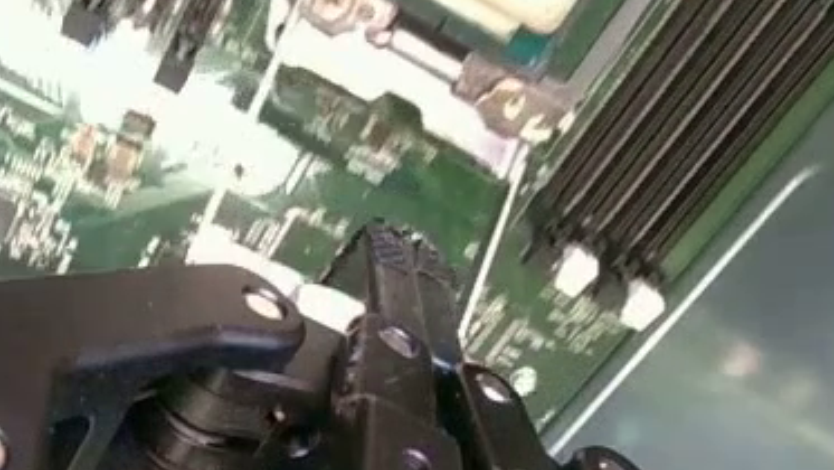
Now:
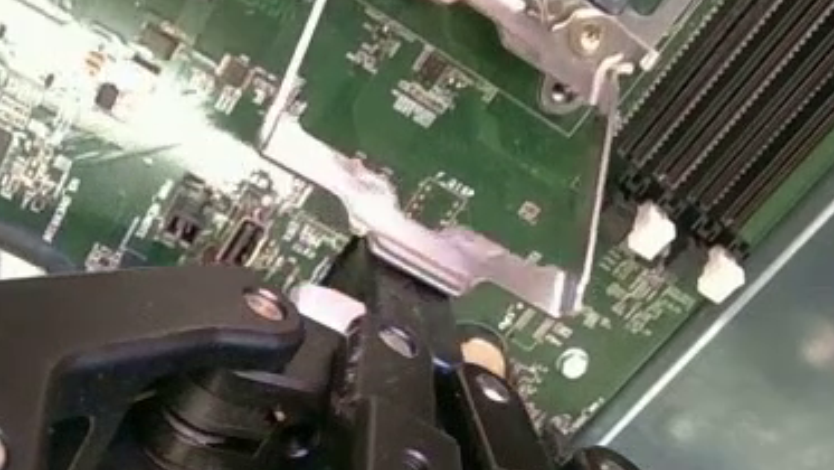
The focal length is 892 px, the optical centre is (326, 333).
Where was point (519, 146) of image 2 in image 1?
[460, 197]
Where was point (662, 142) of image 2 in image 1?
[586, 189]
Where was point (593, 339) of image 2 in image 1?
[540, 359]
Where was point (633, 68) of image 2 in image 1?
[553, 130]
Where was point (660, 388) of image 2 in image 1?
[601, 401]
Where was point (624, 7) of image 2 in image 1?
[542, 78]
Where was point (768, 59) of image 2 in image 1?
[673, 116]
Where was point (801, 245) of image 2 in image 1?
[716, 273]
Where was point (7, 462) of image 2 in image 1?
on the gripper
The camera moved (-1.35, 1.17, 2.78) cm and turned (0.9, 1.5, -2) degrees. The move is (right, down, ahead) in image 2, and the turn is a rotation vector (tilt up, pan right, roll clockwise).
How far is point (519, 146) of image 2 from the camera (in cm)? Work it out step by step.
In image 1: (460, 197)
Lens distortion: small
With the camera's turn undone = (460, 197) rotated by (-0.9, -1.5, 2) degrees = (440, 216)
Shift in x = 440 - 519 = -79 px
Pixels from centre = 440 - 326 = 114 px
Depth = (focal length * move right - pixels from centre * move ahead) / shift = (892 * (-1.35) - 114 * 2.78) / (-79) = (-1204.2 - 316.92) / (-79) = -1521.12 / (-79) = 19.3 cm
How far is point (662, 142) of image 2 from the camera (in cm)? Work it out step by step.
In image 1: (586, 189)
Lens distortion: small
With the camera's turn undone = (586, 189) rotated by (-0.9, -1.5, 2) degrees = (565, 213)
Shift in x = 565 - 662 = -97 px
Pixels from centre = 565 - 326 = 239 px
Depth = (focal length * move right - pixels from centre * move ahead) / shift = (892 * (-1.35) - 239 * 2.78) / (-97) = (-1204.2 - 664.42) / (-97) = -1868.62 / (-97) = 19.3 cm
